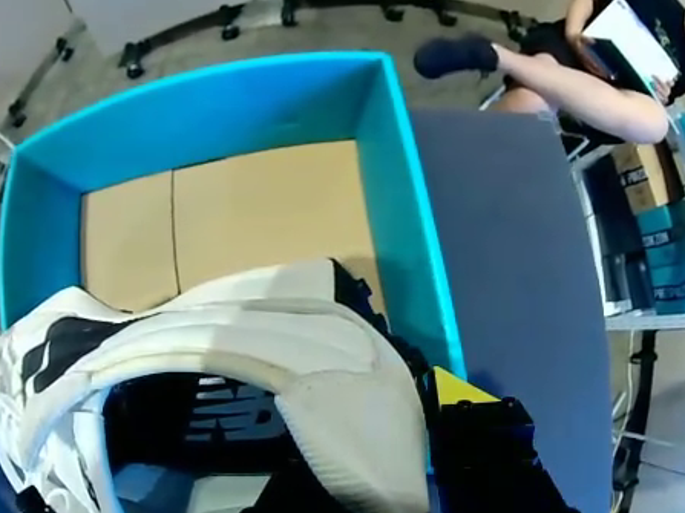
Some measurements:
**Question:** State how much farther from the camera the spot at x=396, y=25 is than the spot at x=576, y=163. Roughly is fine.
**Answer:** about 212 millimeters

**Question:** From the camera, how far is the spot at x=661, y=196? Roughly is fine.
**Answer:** about 717 millimeters

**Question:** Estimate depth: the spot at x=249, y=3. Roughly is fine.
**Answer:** about 1177 millimeters

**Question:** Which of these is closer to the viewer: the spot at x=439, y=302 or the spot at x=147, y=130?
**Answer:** the spot at x=439, y=302

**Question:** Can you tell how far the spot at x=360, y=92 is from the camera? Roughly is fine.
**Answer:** about 256 millimeters

